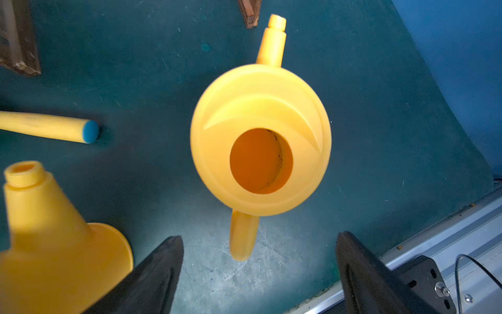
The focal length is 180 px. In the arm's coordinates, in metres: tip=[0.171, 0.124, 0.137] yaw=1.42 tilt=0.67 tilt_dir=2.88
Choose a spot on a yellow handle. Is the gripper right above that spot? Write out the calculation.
Yellow handle: pixel (44, 125)
Going straight down, the gripper lands at: (242, 214)
Offset right in the image ~ -0.221 m
Offset up in the image ~ 0.091 m
Image right, in the arm's axes = (cos(yaw), sin(yaw)) = (cos(1.42), sin(1.42)) = (0.150, 0.989)
Image up, in the arm's axes = (-sin(yaw), cos(yaw)) = (-0.989, 0.150)
Move = offset right * image right + offset up * image up = -0.221 * (0.150, 0.989) + 0.091 * (-0.989, 0.150) = (-0.123, -0.205) m
Target = tip + move = (0.171, 0.124) + (-0.123, -0.205) = (0.048, -0.081) m
Length of the move = sqrt((-0.123)**2 + (-0.205)**2) = 0.239 m
Lined up (within 0.02 m)? 0.239 >= 0.02, so no
